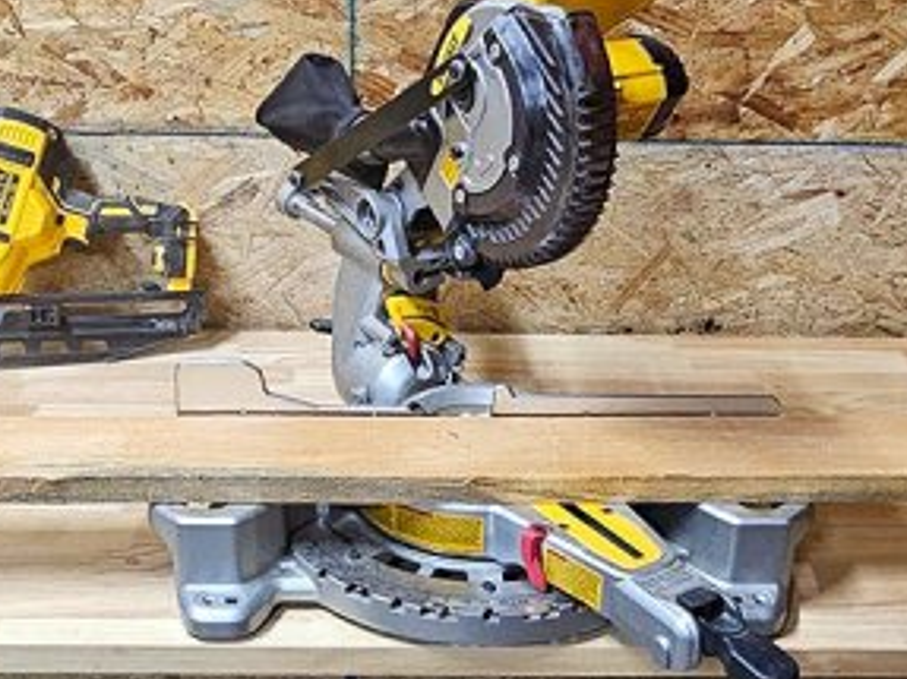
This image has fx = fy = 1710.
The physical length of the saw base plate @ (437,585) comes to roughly forty-eight centimetres.
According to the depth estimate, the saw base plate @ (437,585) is one hundred thirty-seven centimetres from the camera.
